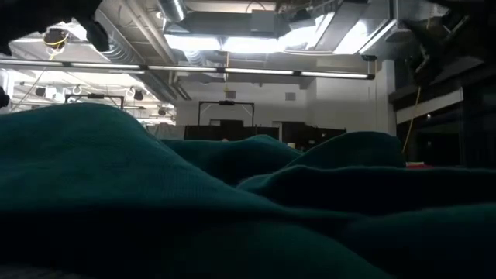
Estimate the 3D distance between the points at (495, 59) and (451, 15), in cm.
10.6
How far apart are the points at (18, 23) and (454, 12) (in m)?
0.68
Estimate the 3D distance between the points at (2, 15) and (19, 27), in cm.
2.1
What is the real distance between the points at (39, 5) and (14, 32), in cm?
6.6
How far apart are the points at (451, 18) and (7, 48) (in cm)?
71.4
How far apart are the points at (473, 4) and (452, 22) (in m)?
0.10
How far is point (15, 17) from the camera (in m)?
0.37
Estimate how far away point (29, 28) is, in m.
0.39
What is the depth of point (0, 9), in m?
0.36
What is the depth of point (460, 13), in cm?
40.6
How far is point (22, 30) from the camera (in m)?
0.39
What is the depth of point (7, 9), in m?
0.36
